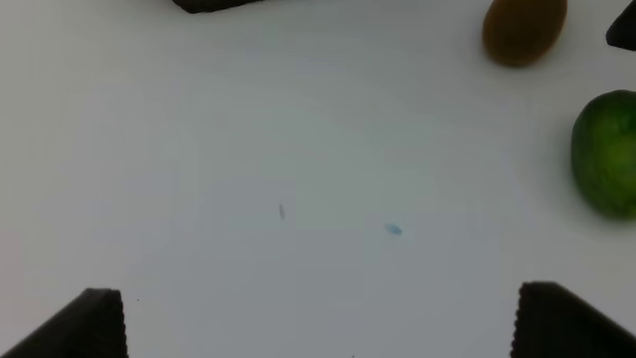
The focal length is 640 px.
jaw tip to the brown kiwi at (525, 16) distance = 39.6 cm
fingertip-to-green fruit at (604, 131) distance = 31.9 cm
